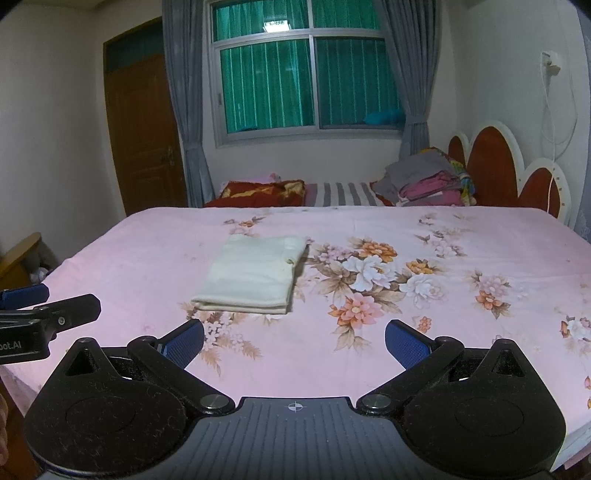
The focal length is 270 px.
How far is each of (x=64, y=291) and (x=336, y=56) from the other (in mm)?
2345

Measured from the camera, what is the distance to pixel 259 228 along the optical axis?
0.801m

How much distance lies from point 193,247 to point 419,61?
2.159 meters

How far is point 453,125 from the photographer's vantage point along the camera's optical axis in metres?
1.863

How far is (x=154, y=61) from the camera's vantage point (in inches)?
68.81

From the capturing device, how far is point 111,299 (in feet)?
1.689

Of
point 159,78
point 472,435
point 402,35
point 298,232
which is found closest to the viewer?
point 472,435

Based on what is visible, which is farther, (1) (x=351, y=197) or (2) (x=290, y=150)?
(2) (x=290, y=150)

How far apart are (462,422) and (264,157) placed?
92.34 inches

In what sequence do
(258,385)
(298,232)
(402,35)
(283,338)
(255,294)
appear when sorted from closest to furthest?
(258,385) → (283,338) → (255,294) → (298,232) → (402,35)

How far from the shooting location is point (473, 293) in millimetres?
473

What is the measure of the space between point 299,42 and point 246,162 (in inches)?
45.29

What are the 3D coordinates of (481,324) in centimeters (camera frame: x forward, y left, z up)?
(39.8, -32.6, -11.9)

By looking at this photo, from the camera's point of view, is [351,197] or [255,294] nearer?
[255,294]

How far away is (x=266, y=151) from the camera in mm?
2179

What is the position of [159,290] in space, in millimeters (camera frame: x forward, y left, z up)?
(546, 301, -72)

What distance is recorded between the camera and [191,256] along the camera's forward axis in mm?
672

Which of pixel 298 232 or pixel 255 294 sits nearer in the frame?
pixel 255 294

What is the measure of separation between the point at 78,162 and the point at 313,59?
89.15 inches

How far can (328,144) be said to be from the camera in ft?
6.935

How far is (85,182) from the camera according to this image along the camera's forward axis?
1962 mm

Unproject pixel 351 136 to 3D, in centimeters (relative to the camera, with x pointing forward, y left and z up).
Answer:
(207.0, -44.2, 98.7)

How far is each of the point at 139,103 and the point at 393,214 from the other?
95.93 inches
